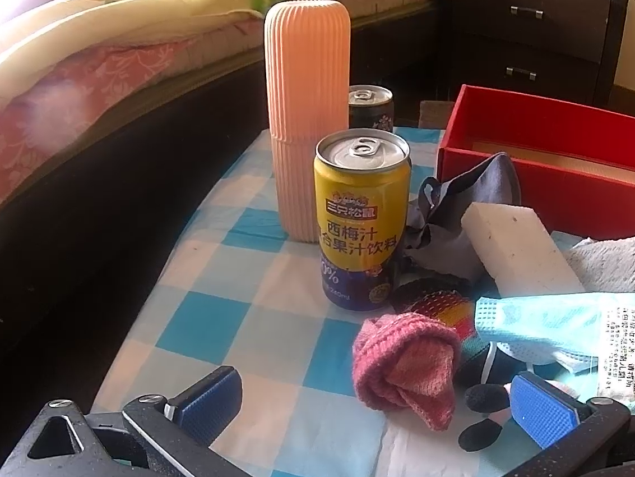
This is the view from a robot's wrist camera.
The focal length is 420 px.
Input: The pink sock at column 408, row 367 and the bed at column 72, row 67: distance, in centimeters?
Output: about 46.4 cm
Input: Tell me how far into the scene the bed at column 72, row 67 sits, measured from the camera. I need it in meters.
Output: about 0.325 m
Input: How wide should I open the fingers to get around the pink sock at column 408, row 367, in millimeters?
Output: about 54 mm
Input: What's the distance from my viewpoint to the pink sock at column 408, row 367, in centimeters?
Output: about 20.8 cm
